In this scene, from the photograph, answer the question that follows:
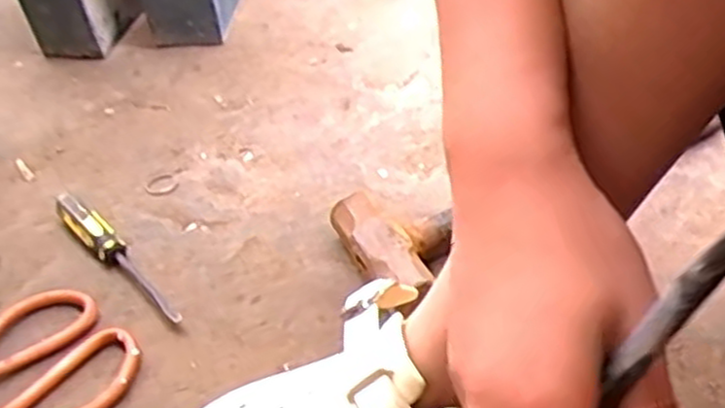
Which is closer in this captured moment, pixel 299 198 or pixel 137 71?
pixel 299 198

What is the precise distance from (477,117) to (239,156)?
41.0 centimetres

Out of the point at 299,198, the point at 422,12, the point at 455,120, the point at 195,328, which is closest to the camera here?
the point at 455,120

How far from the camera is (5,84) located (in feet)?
2.642

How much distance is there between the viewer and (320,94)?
72.1cm

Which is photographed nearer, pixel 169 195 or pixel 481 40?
pixel 481 40

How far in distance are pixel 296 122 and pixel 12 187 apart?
0.259 meters

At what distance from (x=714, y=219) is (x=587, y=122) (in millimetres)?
314

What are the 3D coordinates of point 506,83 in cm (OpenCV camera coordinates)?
(5.3, -4.5, 28.5)

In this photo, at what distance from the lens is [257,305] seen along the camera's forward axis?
547 millimetres

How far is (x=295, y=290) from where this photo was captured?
0.553 m

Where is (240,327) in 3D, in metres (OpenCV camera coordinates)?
(-0.084, 0.086, 0.534)

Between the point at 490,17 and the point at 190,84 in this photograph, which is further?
the point at 190,84

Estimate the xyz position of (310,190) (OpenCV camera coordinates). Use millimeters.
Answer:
(-42, -11, 626)

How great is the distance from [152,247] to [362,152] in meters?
0.187

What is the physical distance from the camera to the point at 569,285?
26.7 cm

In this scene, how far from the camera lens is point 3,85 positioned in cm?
80.3

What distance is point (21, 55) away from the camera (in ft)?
2.756

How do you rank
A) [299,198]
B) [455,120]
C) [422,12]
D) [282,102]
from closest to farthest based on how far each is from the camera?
[455,120], [299,198], [282,102], [422,12]

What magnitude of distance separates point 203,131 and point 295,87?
0.098 meters

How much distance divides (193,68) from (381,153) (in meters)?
0.247

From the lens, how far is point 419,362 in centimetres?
38.6

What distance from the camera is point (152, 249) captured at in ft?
1.966
